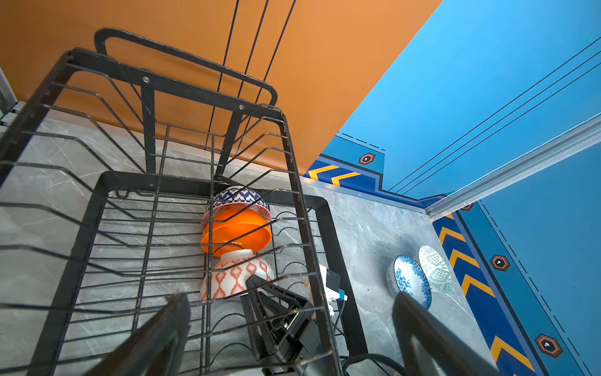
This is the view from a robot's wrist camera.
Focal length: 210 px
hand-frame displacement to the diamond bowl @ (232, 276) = 8 centimetres to the left; 13 centimetres down; 13 centimetres forward.
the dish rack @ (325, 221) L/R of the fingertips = Right.
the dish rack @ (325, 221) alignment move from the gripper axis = 8 centimetres to the right; 20 centimetres down.
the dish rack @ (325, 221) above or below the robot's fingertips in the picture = Above.
